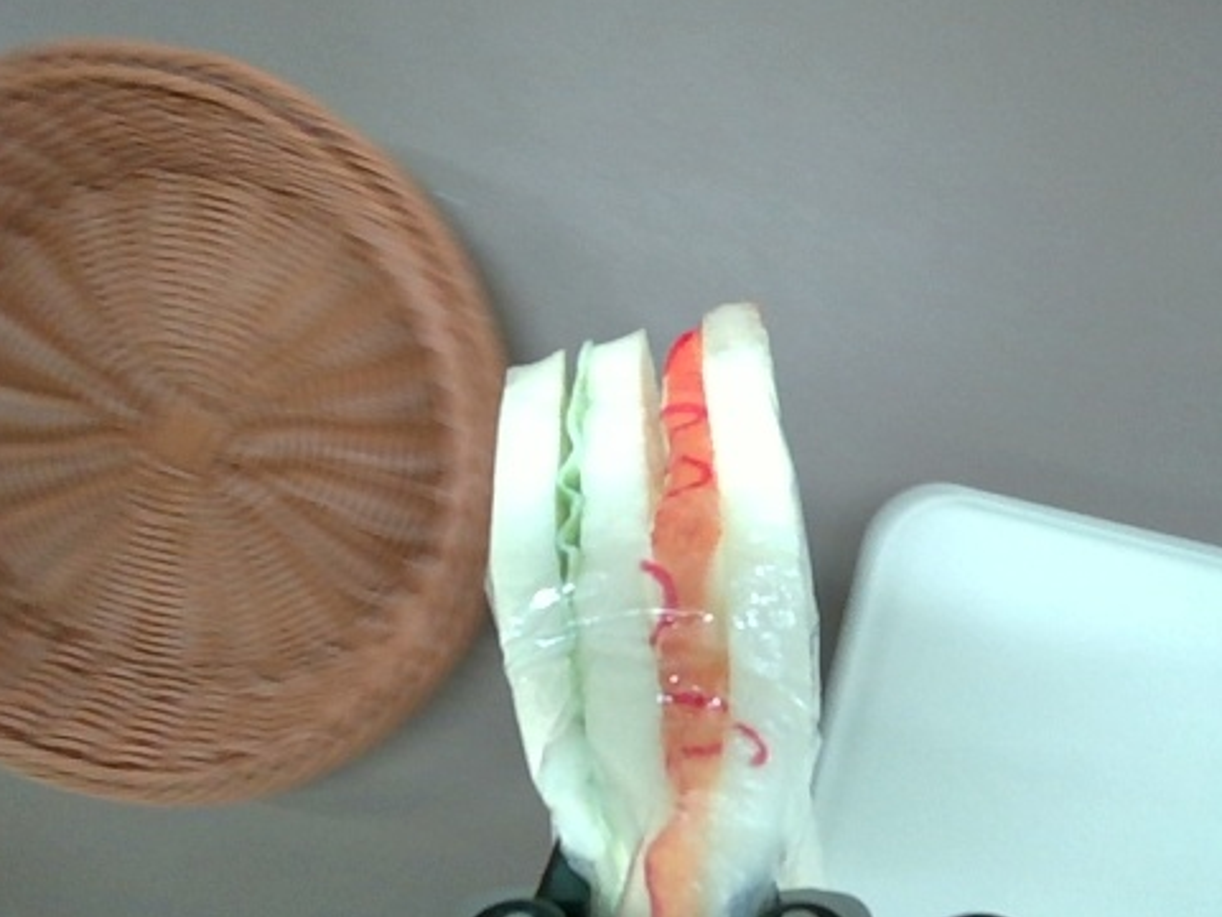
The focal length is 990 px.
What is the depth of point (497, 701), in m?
0.45
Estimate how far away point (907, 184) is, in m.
0.42
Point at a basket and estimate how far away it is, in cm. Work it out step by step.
Location: (215, 362)
Edge pixels: (213, 57), (213, 801)
Size in pixels = 801 - 57 = 744 px
True size ~ 28.6 cm
Depth = focal length * true size / size in pixels = 990 * 28.6 / 744 = 38.1 cm
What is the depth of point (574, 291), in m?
0.42
